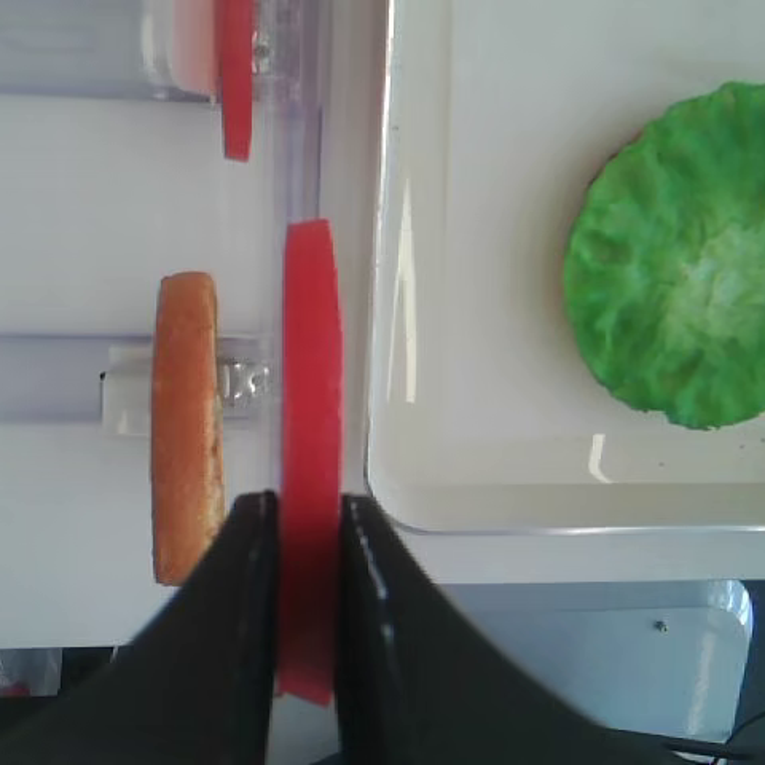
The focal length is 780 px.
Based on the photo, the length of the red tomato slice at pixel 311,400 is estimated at 7 centimetres.
